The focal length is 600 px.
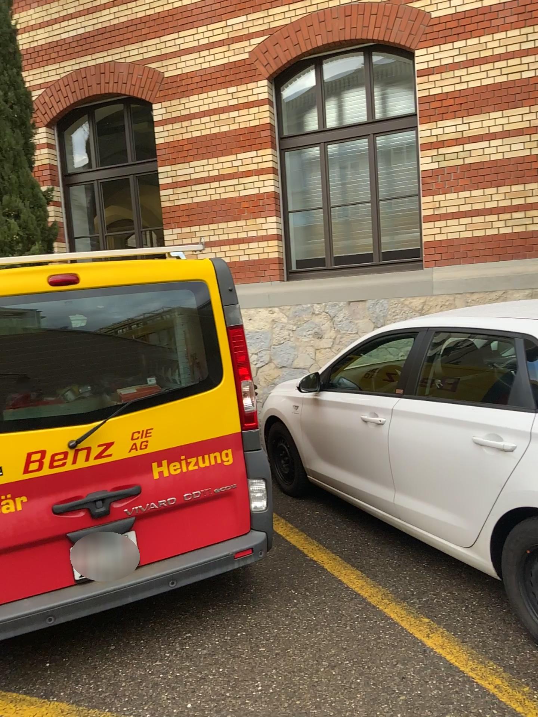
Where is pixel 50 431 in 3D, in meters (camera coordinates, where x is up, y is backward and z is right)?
(-0.36, -2.69, -0.98)

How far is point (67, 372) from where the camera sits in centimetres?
272

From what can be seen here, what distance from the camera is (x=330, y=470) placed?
4.18 m

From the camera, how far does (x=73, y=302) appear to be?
2.74 m

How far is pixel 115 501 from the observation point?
111 inches

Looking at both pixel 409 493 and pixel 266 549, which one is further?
pixel 266 549

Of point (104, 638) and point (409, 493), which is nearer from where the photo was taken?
point (104, 638)

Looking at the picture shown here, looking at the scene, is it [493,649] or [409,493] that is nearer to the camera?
[493,649]

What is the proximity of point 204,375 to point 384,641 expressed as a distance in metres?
1.49

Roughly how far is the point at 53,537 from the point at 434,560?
6.89 feet

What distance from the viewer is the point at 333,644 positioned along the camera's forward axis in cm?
273

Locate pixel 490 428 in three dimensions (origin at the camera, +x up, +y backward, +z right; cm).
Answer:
(-36, -276, 103)

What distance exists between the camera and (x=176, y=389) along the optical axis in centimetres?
291

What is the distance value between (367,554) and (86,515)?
174cm

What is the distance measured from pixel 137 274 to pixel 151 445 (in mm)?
830

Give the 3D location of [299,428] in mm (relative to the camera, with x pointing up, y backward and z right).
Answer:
(-576, -4410, 237)

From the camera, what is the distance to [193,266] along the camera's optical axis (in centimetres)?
303

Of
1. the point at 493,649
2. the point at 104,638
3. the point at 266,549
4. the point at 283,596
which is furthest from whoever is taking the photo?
the point at 266,549

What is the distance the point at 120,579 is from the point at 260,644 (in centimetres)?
72

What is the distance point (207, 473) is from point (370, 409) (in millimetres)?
1145

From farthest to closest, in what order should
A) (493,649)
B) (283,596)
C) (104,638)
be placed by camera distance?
(283,596) > (104,638) > (493,649)

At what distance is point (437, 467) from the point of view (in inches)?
121

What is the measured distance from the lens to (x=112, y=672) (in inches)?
106
